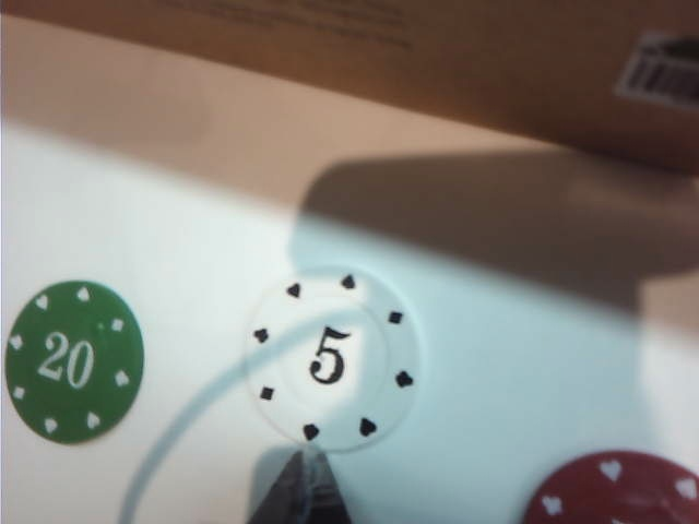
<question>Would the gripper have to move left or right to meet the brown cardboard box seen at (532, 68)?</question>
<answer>I'm going with right.</answer>
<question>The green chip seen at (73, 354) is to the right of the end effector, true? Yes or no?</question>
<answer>No</answer>
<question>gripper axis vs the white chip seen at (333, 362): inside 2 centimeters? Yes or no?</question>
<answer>Yes</answer>
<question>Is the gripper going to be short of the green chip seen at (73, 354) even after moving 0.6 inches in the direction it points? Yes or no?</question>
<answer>Yes</answer>
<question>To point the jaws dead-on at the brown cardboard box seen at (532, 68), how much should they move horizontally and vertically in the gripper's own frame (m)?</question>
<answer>Move the gripper 0.035 meters to the right and 0.067 meters up.</answer>
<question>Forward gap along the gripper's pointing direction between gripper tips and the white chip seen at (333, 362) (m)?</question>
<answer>That'd be 0.017 meters.</answer>
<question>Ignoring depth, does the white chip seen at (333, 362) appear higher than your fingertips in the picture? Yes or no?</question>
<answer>Yes.</answer>
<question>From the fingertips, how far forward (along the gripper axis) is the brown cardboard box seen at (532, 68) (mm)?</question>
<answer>17 millimeters more.</answer>
